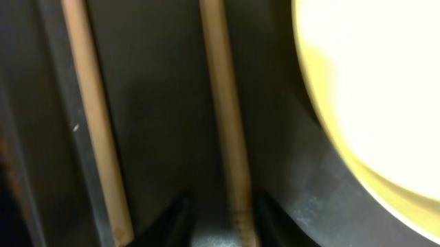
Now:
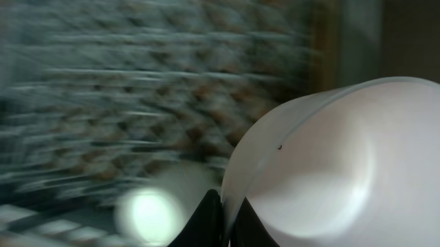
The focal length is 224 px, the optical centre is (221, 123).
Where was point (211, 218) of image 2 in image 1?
on the gripper
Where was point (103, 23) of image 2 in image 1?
out of view
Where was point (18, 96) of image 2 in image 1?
out of view
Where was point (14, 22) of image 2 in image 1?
out of view
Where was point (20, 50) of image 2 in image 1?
out of view
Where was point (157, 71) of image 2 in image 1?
out of view
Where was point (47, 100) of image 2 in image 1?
out of view
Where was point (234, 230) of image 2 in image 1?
on the gripper
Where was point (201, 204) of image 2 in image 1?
on the gripper
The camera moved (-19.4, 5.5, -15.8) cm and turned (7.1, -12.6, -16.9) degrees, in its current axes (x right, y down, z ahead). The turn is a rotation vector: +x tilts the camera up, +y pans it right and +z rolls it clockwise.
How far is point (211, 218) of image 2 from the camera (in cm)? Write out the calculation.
Match in image 1: it moves with the camera, so can't triangulate
Depth by eye ≈ 7.0 cm
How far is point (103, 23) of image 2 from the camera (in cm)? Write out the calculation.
Match in image 1: out of view, so can't triangulate
Depth by eye ≈ 32.2 cm
